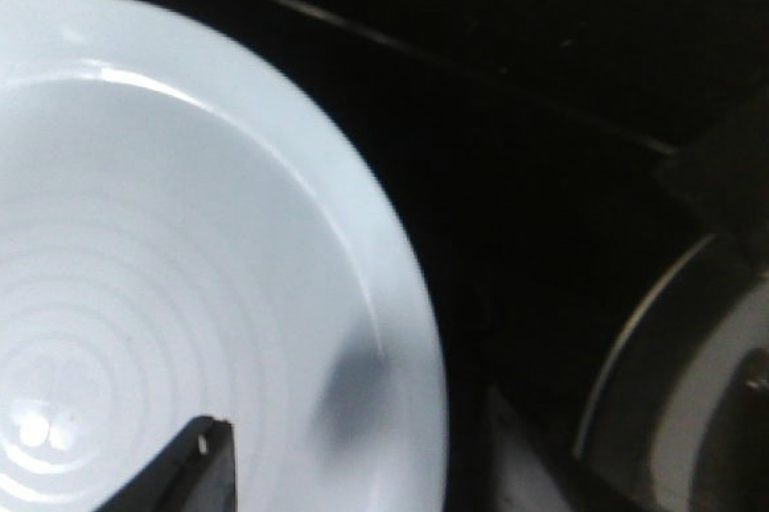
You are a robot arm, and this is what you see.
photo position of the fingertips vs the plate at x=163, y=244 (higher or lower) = lower
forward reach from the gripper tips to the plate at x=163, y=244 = 45mm
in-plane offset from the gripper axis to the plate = left 44mm / up 26mm
